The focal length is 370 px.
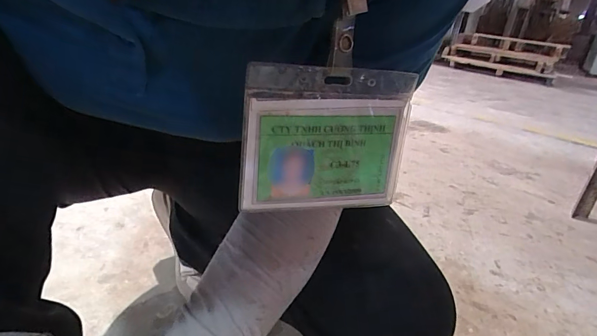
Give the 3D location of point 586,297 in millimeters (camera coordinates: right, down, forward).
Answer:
(533, 240, 693)

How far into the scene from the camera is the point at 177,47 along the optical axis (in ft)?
0.641

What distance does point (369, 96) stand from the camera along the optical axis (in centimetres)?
21.4

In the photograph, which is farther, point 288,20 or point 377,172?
point 377,172

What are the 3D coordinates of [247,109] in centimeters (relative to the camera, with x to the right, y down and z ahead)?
(-2.7, -3.0, 19.5)

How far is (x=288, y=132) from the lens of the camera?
0.205 metres

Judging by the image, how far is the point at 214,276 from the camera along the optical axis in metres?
0.280

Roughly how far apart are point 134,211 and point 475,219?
0.786 meters

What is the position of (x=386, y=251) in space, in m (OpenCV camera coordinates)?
(0.084, 0.080, 0.357)

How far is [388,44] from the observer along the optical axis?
22.1 centimetres

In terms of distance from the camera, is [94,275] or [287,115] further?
[94,275]

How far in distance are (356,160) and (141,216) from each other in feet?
2.078

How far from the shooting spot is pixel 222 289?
0.878 feet

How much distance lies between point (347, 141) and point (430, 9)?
9.1cm

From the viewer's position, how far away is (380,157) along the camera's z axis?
23.0 centimetres

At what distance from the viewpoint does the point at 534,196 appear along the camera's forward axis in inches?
43.92

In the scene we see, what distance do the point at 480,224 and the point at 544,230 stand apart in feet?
0.585

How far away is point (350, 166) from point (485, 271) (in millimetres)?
636

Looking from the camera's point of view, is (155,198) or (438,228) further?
(438,228)

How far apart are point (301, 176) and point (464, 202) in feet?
2.994

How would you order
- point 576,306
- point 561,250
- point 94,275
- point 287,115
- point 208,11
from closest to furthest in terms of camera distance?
point 208,11, point 287,115, point 94,275, point 576,306, point 561,250

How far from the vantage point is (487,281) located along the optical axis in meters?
0.691

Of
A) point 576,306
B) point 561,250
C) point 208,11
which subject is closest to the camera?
point 208,11
